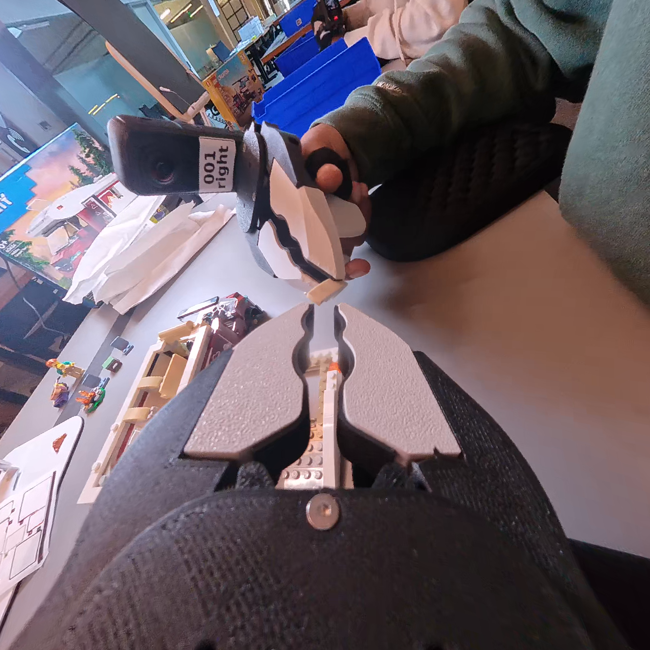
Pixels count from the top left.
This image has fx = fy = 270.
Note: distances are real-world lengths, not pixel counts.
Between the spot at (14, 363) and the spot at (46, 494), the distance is one hundred eighty-one centimetres.
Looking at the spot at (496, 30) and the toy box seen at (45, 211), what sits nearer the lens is the spot at (496, 30).
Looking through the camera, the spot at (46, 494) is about twenty-eight centimetres away.
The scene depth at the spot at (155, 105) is three hundred ninety-seven centimetres.
